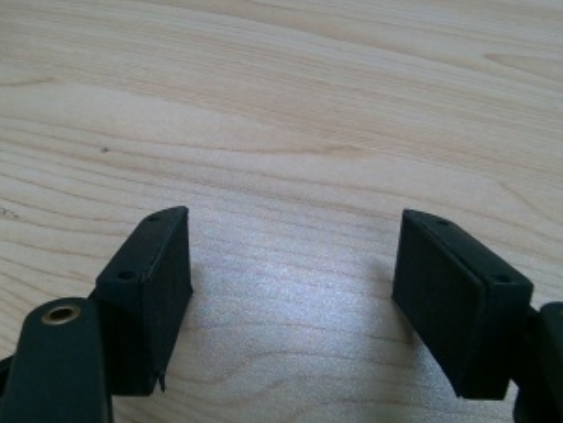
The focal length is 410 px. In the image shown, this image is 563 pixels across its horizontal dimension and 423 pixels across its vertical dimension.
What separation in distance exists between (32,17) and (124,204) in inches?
4.21

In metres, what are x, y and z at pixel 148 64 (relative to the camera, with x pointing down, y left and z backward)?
(-0.056, 0.050, -0.151)

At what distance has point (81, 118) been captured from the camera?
0.135m

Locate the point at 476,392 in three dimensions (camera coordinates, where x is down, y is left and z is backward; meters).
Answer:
(0.030, -0.033, -0.070)

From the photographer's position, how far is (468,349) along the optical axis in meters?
0.068

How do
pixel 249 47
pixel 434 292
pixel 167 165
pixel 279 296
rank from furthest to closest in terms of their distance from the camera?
pixel 249 47 → pixel 167 165 → pixel 279 296 → pixel 434 292

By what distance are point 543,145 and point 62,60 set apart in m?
0.174

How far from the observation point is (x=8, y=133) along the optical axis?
130mm

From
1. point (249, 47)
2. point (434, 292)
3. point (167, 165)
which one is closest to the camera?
point (434, 292)

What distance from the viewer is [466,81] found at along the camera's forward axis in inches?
6.03

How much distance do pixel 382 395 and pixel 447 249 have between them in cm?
4.2

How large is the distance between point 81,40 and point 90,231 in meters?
0.089

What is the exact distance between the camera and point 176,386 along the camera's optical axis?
0.094 metres

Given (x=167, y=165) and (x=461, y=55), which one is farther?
(x=461, y=55)

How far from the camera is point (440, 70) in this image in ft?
0.511

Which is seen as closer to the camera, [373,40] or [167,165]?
[167,165]

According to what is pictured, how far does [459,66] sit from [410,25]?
2.9 cm

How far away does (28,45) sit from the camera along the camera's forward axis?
6.04 inches

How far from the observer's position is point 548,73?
0.158 meters

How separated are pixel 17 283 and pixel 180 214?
0.055m

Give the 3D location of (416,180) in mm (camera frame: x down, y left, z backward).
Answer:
(-10, -42, -129)

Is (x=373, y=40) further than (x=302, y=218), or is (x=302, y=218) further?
(x=373, y=40)

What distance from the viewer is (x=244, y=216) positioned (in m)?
0.119
